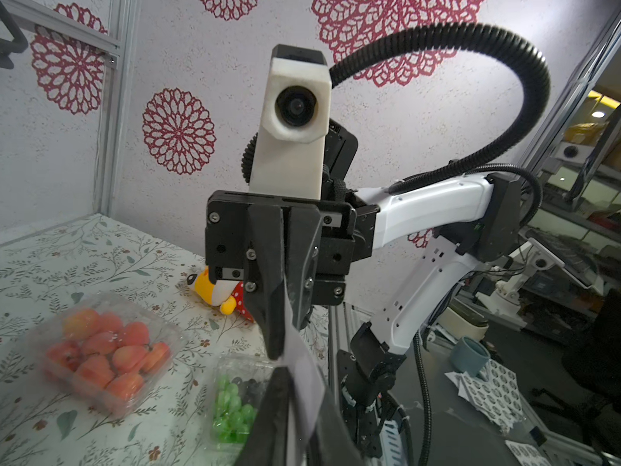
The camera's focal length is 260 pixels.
In camera coordinates, the surface at (x=434, y=372) has a depth of 68.5 centimetres.
From the viewpoint of this photo, the surface at (x=37, y=72) is 48.2 centimetres away.
From where the picture was taken, the surface at (x=52, y=117) is about 53.7 centimetres away.
Looking through the camera, the surface at (x=275, y=271) is about 11.9 centimetres away.
The surface at (x=575, y=106) appears at a camera distance of 58.0 centimetres.
The depth of the surface at (x=118, y=384) is 33.3 centimetres.
The distance from the camera to the surface at (x=180, y=55) is 62.3 centimetres.
Between the surface at (x=575, y=106) and the surface at (x=275, y=271), the distance is 79.9 centimetres.
